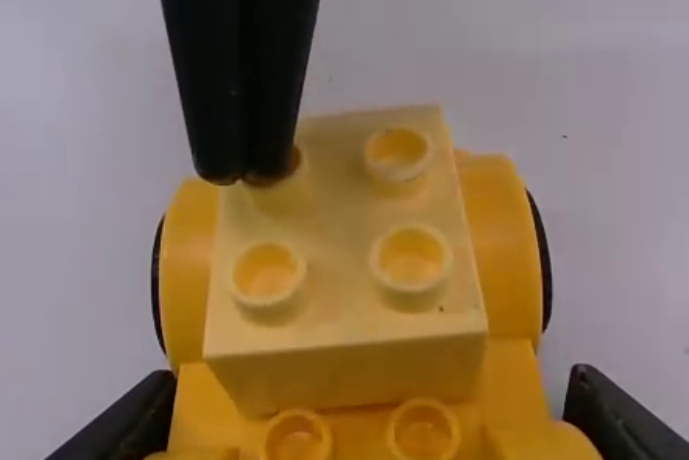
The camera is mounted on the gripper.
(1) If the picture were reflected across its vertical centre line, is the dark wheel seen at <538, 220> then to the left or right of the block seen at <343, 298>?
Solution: left
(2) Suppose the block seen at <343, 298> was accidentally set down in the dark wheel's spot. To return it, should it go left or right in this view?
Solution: left
